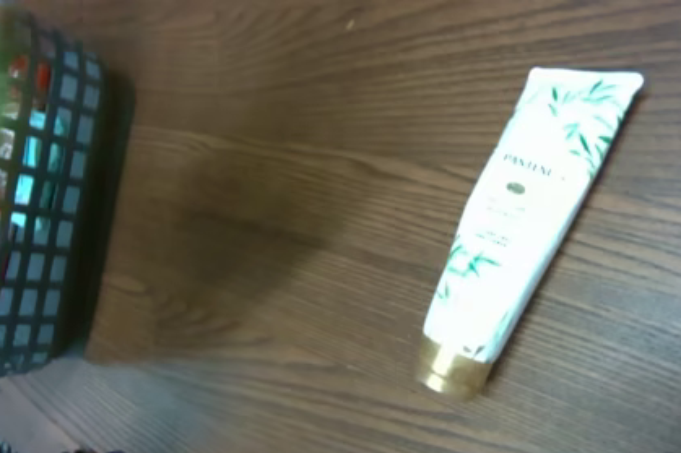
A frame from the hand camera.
The span of the tube from edge to edge is 6 centimeters.
The longest visible dimension of the tube is 22 centimeters.
